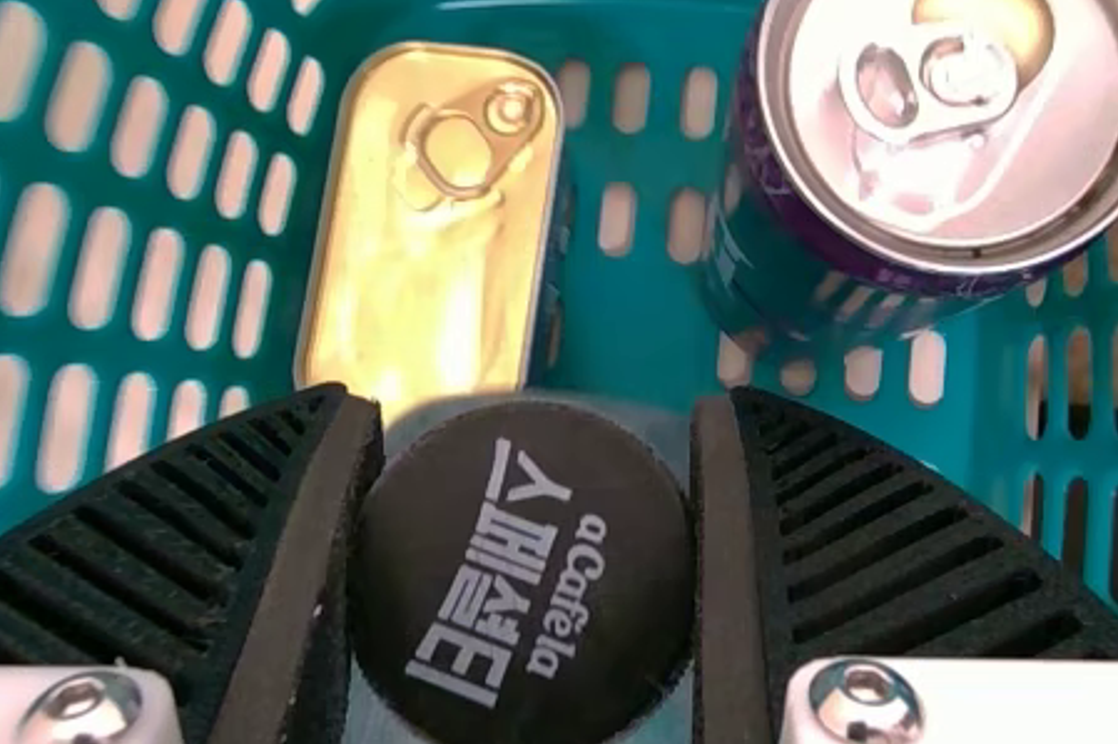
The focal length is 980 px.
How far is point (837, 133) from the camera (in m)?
0.132
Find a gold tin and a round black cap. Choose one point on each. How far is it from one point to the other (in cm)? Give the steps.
Gold tin: pixel (441, 240), depth ≈ 23.7 cm
Round black cap: pixel (524, 551), depth ≈ 10.3 cm
Difference across the image ≈ 5.5 cm
Depth difference = 23.7 - 10.3 = 13.4 cm
Distance = sqrt(difference across the image^2 + depth difference^2) = sqrt(5.5^2 + 13.4^2) = 14.5 cm
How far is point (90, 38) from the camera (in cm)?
19.5
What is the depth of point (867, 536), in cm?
9.3
